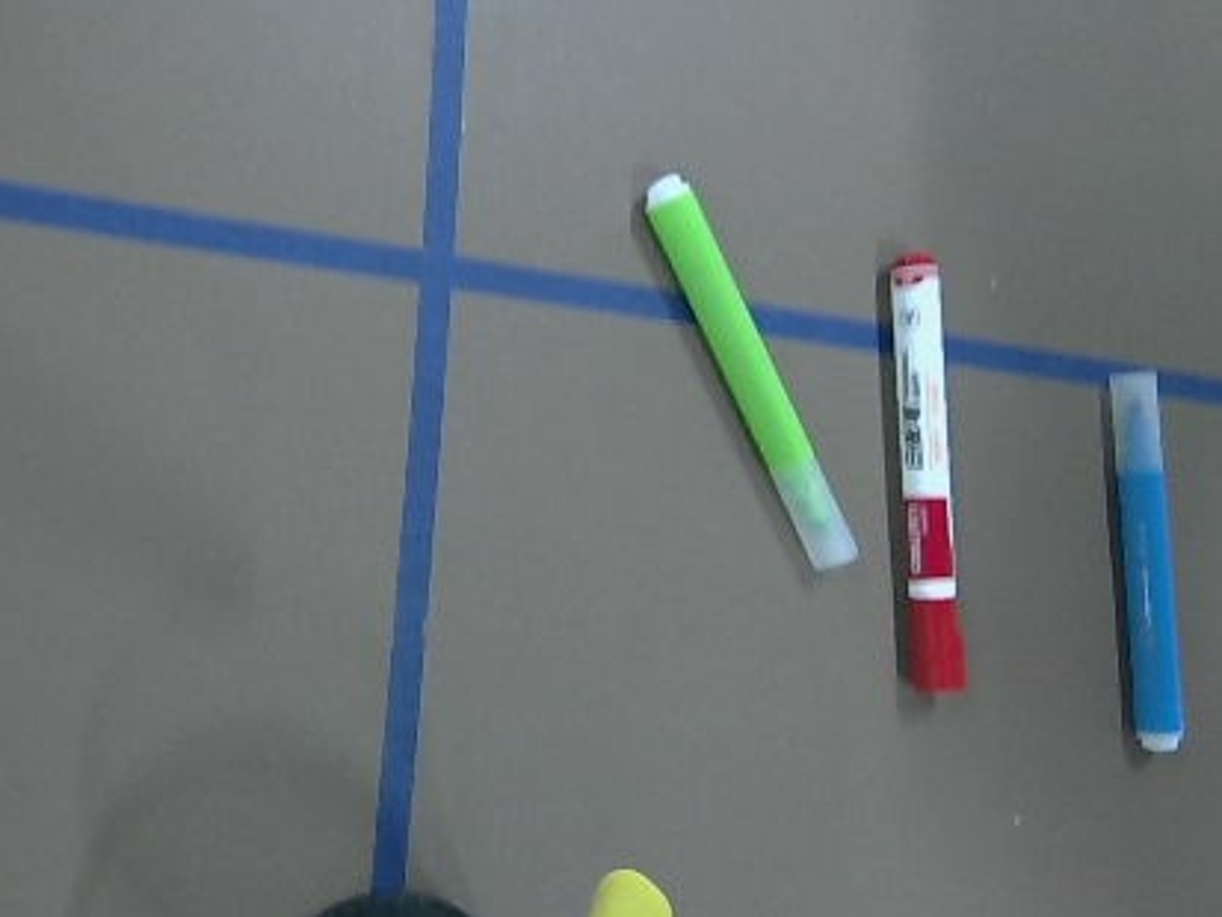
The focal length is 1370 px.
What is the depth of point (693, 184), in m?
0.44
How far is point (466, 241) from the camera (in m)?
0.41
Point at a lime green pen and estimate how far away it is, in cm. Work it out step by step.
Pixel: (676, 214)
Opposite edges: (660, 182), (838, 566)
Size in the image = √((838 − 660)² + (566 − 182)²) = 423 px
True size ≈ 13.5 cm
Depth = focal length × true size / size in the image = 1370 × 13.5 / 423 = 43.7 cm
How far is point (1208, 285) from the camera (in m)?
0.53
